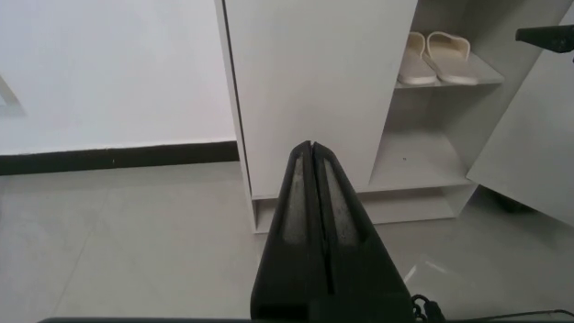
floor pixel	(132,244)
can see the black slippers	No.
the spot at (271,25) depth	36.5 cm.
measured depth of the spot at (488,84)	54.8 cm.
